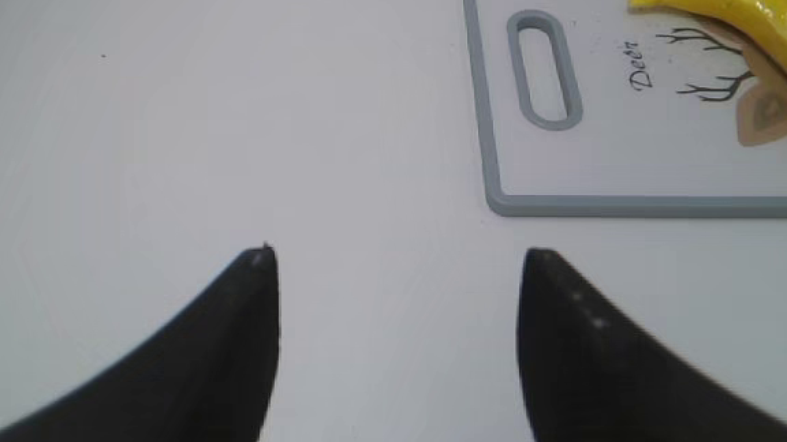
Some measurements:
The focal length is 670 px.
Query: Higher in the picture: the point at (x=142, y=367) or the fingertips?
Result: The fingertips
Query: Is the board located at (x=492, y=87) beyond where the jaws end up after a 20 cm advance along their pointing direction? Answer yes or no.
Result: Yes
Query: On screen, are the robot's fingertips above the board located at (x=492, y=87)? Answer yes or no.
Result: No
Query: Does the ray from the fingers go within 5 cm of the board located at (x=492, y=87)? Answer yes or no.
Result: No
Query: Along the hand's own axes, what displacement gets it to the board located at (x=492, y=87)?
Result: 6.7 cm right, 6.2 cm down, 32.6 cm forward
